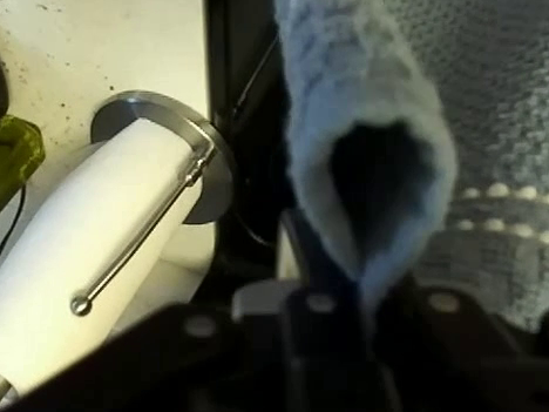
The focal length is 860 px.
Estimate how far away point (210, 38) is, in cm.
74.9
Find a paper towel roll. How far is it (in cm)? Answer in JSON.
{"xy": [24, 337], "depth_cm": 69.9}
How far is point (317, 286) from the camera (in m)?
0.135
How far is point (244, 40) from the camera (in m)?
0.733
